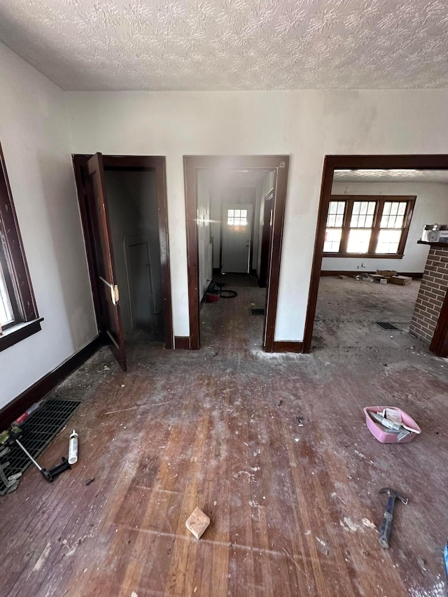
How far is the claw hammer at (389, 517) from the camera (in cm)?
124.5
